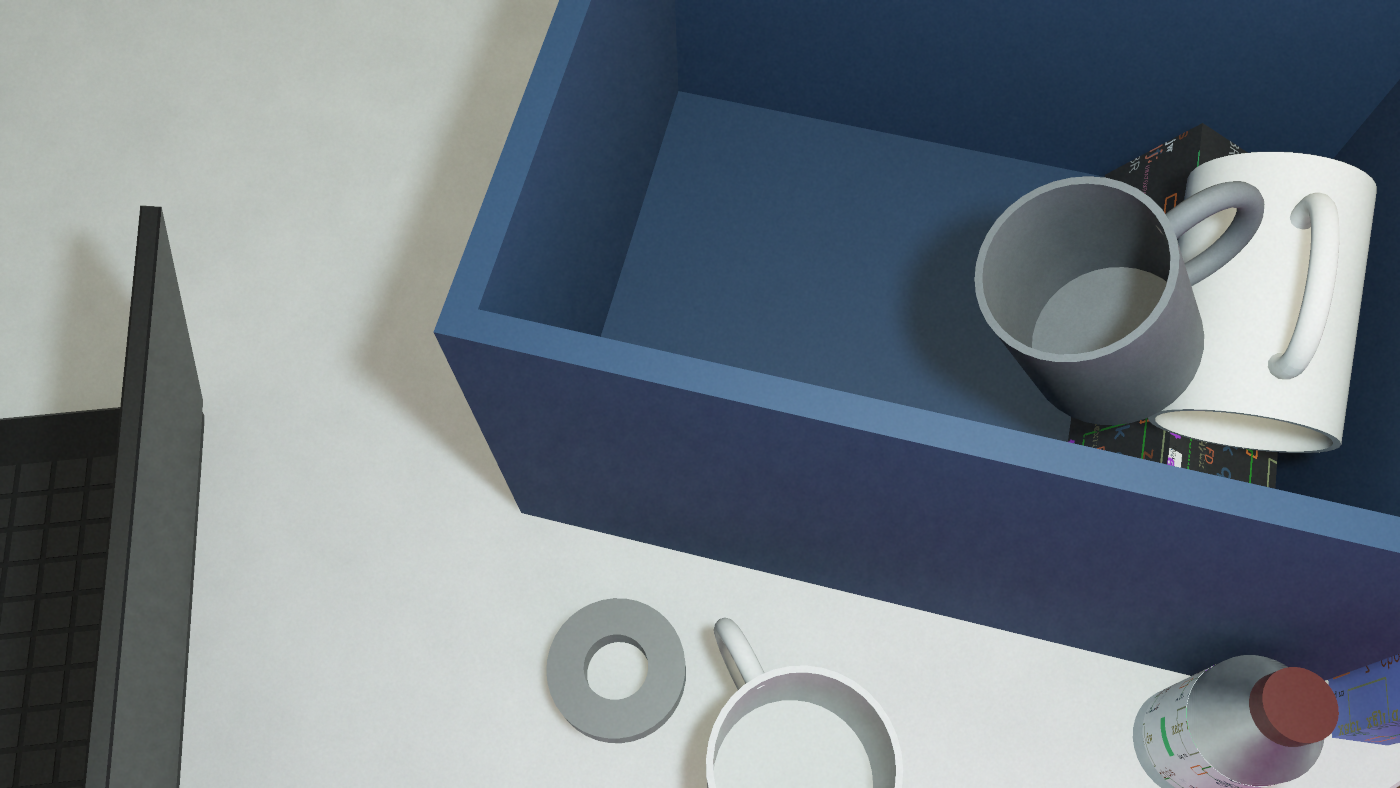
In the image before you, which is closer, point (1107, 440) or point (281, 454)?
point (1107, 440)

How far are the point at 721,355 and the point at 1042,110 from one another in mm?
231

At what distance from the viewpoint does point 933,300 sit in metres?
0.684

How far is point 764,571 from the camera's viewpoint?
2.044 ft

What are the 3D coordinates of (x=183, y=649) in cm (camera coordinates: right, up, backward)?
(-25.8, -12.8, -59.3)

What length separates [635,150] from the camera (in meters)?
0.655

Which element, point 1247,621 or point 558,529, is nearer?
point 1247,621

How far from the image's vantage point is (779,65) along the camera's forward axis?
698mm

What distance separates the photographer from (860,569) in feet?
1.890

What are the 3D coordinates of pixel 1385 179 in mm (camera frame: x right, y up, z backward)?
(335, 105, -580)

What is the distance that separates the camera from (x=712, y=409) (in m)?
0.437

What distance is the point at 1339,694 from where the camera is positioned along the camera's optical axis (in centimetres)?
58.6

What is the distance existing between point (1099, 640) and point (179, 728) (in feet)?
1.494

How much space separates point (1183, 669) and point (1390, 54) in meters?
0.318

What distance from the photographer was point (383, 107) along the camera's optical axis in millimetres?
744

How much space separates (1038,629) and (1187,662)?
0.072m

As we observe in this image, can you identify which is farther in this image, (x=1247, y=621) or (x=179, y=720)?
(x=179, y=720)
